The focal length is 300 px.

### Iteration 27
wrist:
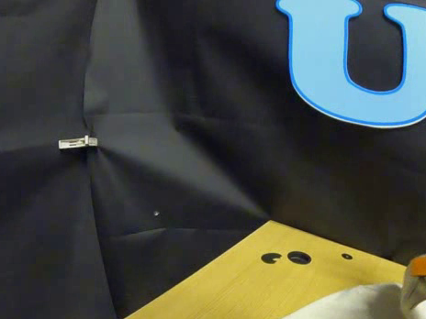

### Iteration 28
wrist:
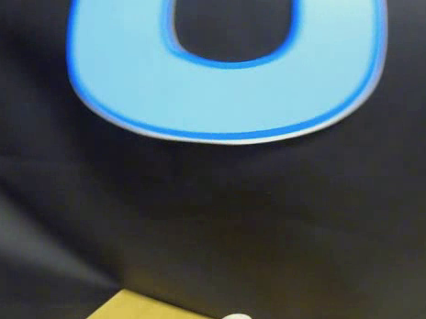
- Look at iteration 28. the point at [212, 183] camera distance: 30cm
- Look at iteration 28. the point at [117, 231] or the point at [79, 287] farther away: The point at [79, 287]
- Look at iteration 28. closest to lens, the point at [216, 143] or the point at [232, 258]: The point at [216, 143]
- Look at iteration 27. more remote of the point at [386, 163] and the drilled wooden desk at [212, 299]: The point at [386, 163]
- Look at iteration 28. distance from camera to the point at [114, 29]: 27cm
